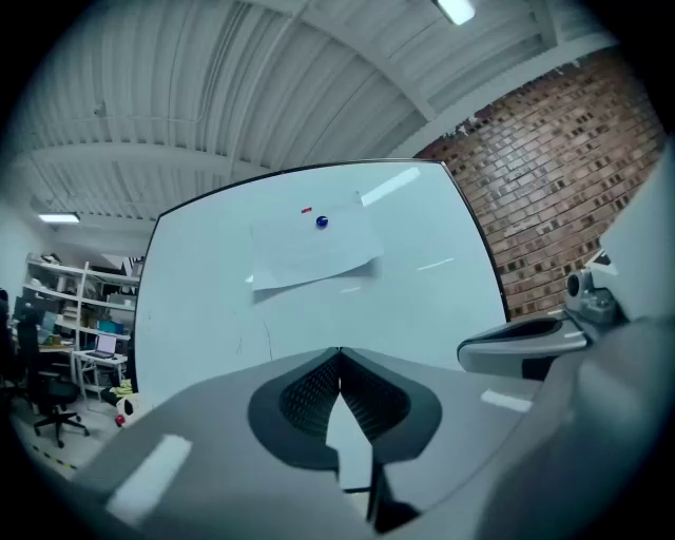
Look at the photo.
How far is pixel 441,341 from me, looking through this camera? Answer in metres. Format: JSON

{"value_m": 0.30}

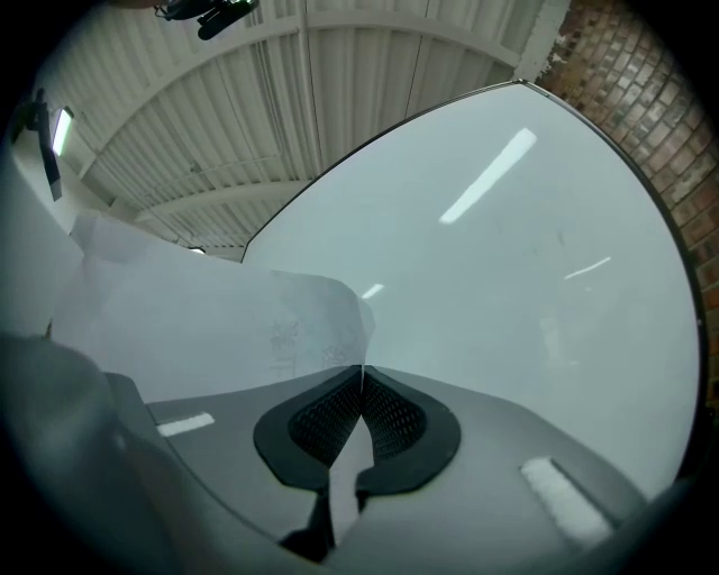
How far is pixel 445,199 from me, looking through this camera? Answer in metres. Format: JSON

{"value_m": 0.19}

